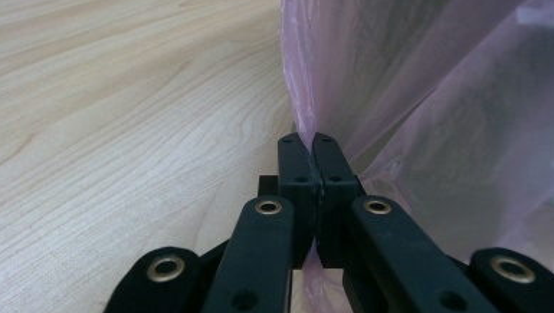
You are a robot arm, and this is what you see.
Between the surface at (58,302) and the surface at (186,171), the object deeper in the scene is the surface at (186,171).
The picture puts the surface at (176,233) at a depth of 165 mm.
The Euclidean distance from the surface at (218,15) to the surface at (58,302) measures 243 mm.
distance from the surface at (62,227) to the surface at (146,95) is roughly 98 mm
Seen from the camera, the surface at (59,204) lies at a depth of 161 mm.
